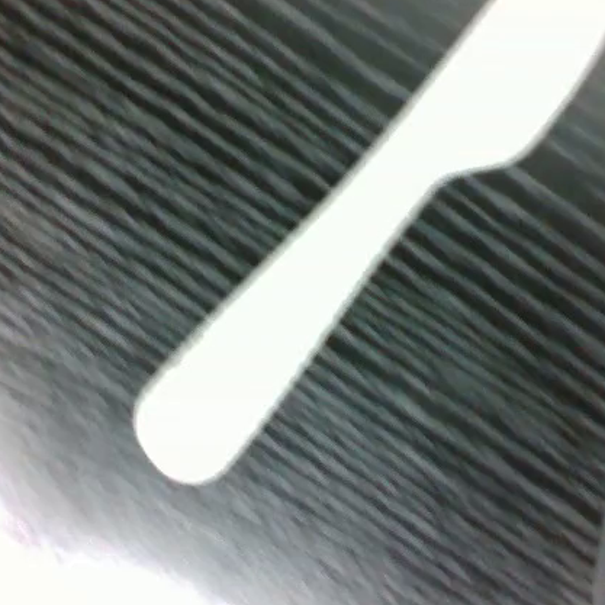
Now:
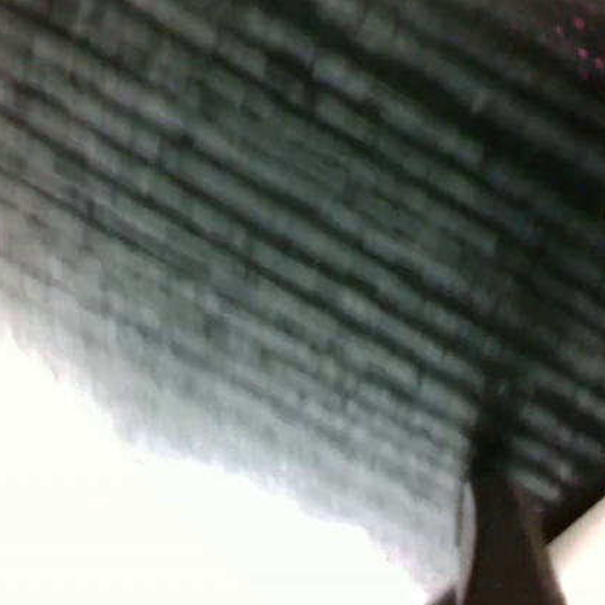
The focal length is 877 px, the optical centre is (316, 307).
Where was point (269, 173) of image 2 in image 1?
[120, 49]
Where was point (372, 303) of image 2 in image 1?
[178, 127]
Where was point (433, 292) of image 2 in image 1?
[212, 120]
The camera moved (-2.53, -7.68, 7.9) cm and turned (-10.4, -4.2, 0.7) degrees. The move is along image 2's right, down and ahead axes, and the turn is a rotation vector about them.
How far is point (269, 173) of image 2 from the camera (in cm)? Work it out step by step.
Same point in image 1: (120, 49)
Lens distortion: small
Corrected for the turn = (120, 49) rotated by (10.4, 4.2, -0.7) degrees = (171, -128)
Disparity in y = -128 − 173 = -301 px
Pixels from centre = -128 − 307 = -435 px
Depth = (focal length × move down − pixels from centre × move ahead) / disparity = (877 × (-7.68) − (-435) × 7.9) / (-301) = (-6735.36 − (-3436.5)) / (-301) = -3298.86 / (-301) = 11.0 cm
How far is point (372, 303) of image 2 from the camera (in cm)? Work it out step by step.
Same point in image 1: (178, 127)
Lens distortion: small
Corrected for the turn = (178, 127) rotated by (10.4, 4.2, -0.7) degrees = (234, -43)
Disparity in y = -43 − 303 = -346 px
Pixels from centre = -43 − 307 = -350 px
Depth = (focal length × move down − pixels from centre × move ahead) / disparity = (877 × (-7.68) − (-350) × 7.9) / (-346) = (-6735.36 − (-2765)) / (-346) = -3970.36 / (-346) = 11.5 cm
